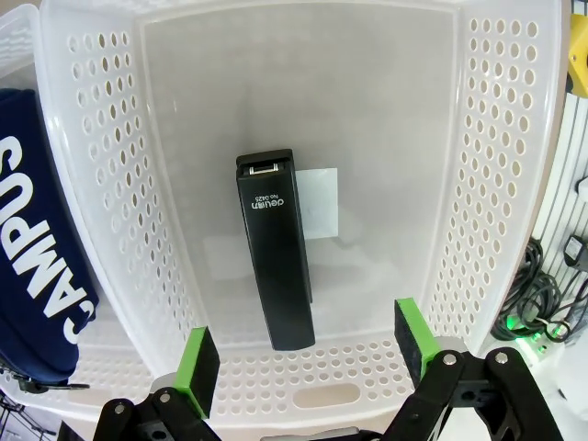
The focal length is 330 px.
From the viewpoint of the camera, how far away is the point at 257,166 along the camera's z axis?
17.5 centimetres

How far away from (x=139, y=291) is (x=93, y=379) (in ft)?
0.56

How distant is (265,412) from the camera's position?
0.23m

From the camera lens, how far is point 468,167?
185 mm

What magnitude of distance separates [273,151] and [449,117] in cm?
11.2

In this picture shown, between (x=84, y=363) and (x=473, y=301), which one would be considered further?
(x=84, y=363)

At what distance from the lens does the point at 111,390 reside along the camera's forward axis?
0.24 meters

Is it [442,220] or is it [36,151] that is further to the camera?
[442,220]

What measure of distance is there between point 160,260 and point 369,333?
0.19 meters

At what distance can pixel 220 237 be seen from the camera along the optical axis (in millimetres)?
219

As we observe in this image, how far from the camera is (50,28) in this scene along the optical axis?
0.08 meters

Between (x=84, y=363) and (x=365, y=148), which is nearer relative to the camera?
(x=365, y=148)

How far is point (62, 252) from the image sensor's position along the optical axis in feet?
0.62

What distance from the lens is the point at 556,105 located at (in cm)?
11.1

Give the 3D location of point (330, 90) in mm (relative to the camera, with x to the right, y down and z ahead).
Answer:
(20, -76, 176)

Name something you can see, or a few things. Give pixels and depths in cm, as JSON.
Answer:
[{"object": "small black stapler", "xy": [276, 249], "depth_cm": 17.5}]

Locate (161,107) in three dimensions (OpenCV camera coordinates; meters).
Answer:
(-0.076, -0.067, 0.172)

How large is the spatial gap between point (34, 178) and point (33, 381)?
13.9 cm
